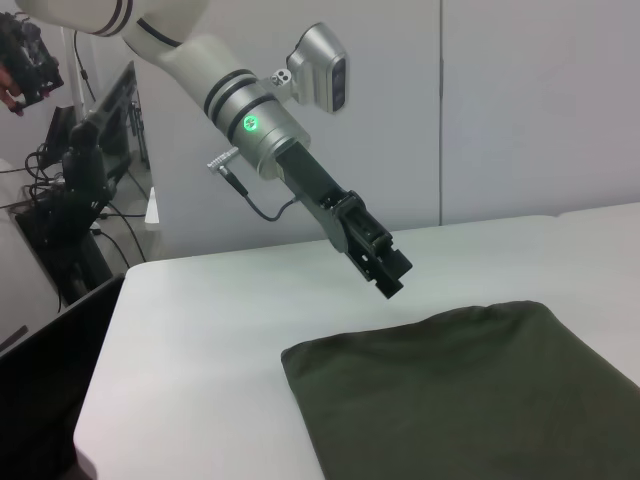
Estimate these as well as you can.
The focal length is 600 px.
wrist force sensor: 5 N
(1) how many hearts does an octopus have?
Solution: An octopus has three hearts.
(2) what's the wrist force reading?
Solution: 5 N
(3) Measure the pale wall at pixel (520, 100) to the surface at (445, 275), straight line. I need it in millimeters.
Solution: Roughly 295 millimetres
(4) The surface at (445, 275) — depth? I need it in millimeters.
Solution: Roughly 686 millimetres
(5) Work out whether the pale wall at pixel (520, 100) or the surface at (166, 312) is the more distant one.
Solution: The pale wall at pixel (520, 100)
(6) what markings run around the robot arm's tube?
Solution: dark bands or rings
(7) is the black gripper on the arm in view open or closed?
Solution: It looks closed.
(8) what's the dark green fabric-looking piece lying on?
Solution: It's lying on the white table.
